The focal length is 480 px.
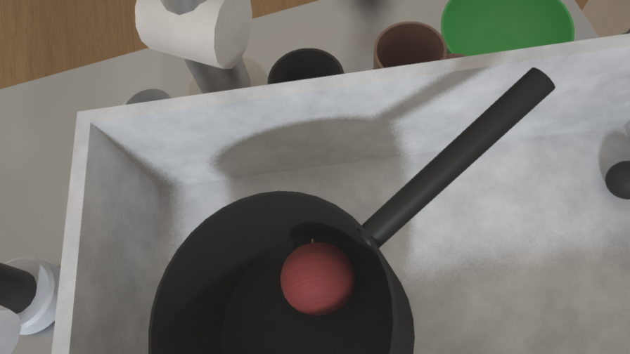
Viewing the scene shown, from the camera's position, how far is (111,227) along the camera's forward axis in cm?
45.9

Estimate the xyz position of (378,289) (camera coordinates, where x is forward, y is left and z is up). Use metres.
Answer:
(0.449, -0.060, -0.106)

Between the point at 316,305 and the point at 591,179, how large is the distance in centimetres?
36.7

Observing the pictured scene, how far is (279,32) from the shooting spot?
0.682 meters

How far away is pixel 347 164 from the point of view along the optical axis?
23.19 inches

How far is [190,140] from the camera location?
19.54 inches

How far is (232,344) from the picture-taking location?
47.3cm

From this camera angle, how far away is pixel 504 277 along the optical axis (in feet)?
1.707

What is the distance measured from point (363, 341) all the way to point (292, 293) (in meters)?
0.084

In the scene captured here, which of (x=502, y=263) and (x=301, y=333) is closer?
(x=301, y=333)

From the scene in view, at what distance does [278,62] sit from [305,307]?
27.1 centimetres

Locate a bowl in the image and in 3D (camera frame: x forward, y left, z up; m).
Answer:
[504, 25], at (0.646, -0.256, 0.205)

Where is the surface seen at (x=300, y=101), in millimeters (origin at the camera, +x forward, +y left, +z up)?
(451, 14, 71)

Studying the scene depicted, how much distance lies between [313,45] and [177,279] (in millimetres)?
392

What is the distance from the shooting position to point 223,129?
0.484m

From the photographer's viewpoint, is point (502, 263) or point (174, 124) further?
point (502, 263)

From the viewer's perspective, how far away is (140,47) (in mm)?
1524

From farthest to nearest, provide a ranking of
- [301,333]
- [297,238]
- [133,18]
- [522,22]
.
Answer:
[133,18] > [522,22] > [297,238] > [301,333]
